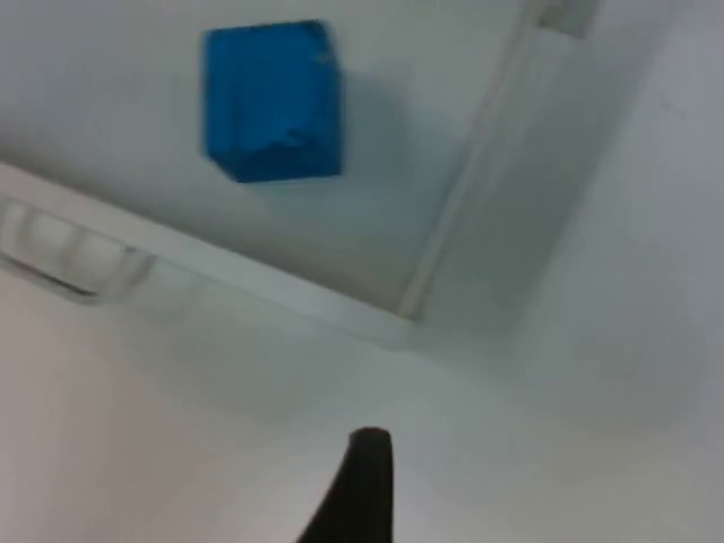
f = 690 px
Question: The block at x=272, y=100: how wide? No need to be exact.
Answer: around 0.06 m

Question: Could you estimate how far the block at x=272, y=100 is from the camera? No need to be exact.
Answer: around 0.27 m

